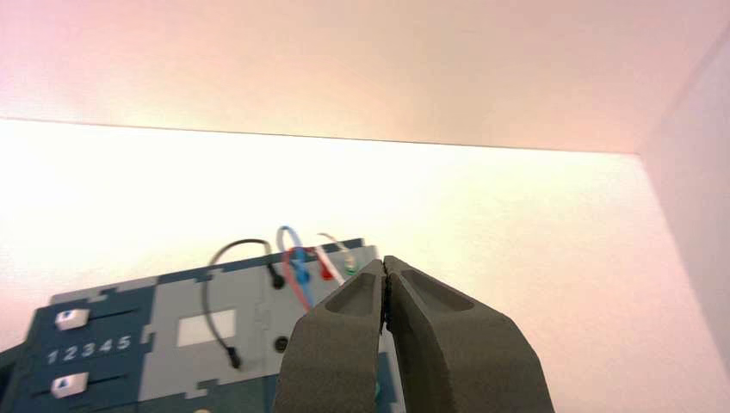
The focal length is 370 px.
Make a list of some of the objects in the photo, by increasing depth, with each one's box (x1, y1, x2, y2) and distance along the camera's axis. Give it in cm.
- gray electronic task board: [0, 257, 405, 413], 30.7 cm
- black cable: [201, 238, 284, 369], 33.3 cm
- blue cable: [276, 225, 313, 307], 33.4 cm

